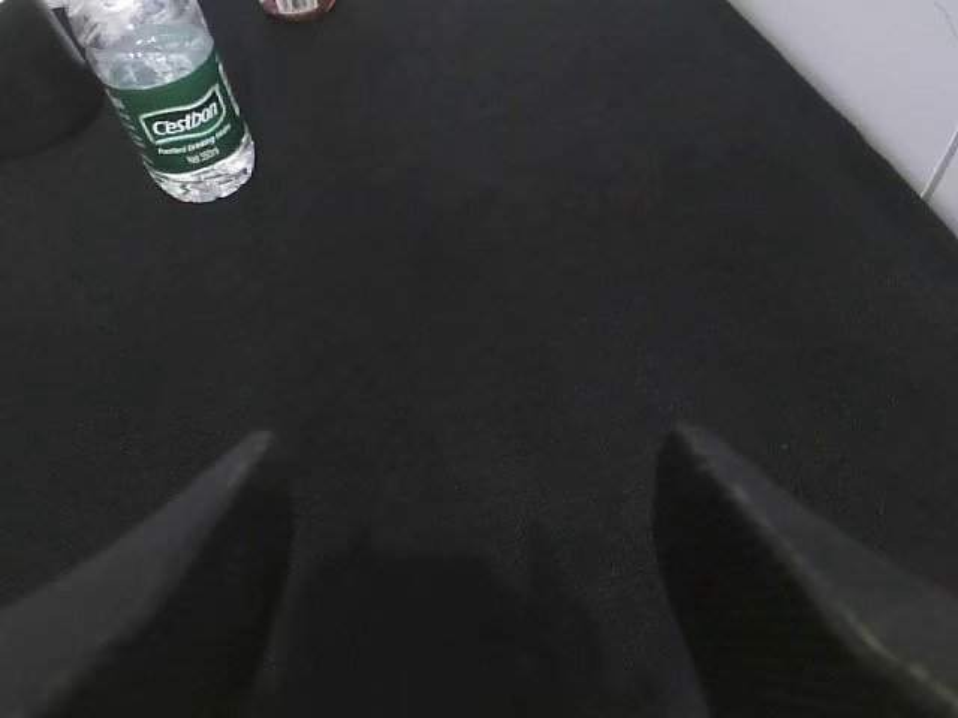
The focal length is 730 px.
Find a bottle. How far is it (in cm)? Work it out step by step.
Position in the image: (151, 53)
Edges: (118, 111), (221, 66)
Span in pixels = √((221 - 118)² + (111 - 66)²) = 112 px
Actual span ≈ 5.3 cm
Distance = focal length × actual span / span in pixels = 730 × 5.3 / 112 = 34.5 cm
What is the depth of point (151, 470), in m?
0.31
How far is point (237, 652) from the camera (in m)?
0.10
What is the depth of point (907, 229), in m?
0.36
